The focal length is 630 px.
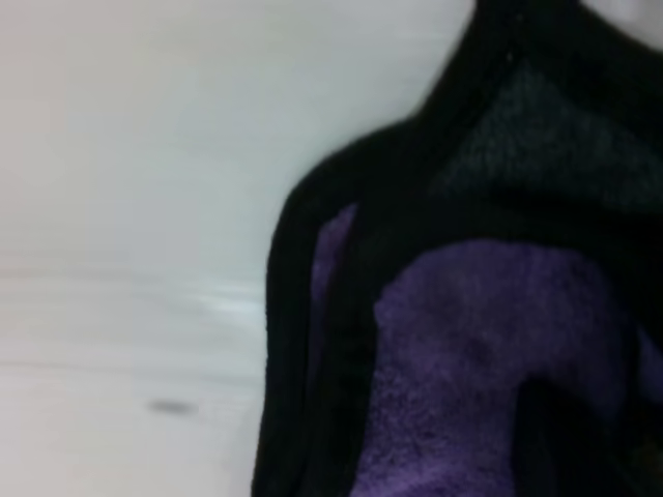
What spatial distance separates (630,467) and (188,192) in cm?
10.1

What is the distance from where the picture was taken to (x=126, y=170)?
5.10 inches

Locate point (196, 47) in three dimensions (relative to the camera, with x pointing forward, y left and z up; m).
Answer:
(0.118, 0.024, 0.039)

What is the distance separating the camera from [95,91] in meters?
0.12

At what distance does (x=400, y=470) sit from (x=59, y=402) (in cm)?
8.5

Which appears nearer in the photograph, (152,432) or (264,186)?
(264,186)

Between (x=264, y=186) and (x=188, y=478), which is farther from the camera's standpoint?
(x=188, y=478)

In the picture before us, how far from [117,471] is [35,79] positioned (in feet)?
0.32

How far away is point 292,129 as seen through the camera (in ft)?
0.40

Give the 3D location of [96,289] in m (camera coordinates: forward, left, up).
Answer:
(0.142, 0.051, -0.008)

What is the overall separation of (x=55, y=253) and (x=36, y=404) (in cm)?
4.4

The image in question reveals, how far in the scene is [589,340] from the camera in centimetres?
12.8

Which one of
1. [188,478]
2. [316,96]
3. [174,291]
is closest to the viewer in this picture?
[316,96]

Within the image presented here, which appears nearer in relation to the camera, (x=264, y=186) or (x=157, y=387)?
(x=264, y=186)

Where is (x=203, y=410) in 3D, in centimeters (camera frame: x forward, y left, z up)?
(15.2, 2.9, -3.8)

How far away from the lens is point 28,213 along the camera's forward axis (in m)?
0.14

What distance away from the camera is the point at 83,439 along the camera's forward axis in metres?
0.16

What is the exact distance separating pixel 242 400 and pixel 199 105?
6.9cm

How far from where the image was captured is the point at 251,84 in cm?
12.0

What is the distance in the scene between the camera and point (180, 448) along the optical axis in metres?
0.16

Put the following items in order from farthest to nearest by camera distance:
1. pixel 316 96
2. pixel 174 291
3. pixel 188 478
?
1. pixel 188 478
2. pixel 174 291
3. pixel 316 96

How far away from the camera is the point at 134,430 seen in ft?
0.52

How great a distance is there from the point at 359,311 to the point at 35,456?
9.5cm
